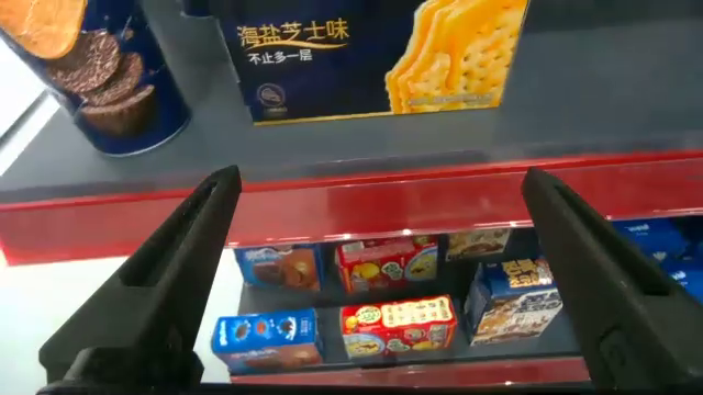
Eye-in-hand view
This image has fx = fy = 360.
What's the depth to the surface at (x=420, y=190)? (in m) I'd estimate 0.201 metres.
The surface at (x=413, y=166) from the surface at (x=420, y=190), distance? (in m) Roughly 0.014 metres in a straight line.
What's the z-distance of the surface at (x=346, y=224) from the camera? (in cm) That's 21.0 centimetres.
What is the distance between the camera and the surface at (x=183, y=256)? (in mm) It's 85 millimetres away.
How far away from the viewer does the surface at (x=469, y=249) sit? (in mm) I'd say 512 millimetres.
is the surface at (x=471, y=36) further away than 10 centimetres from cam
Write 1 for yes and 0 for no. 1
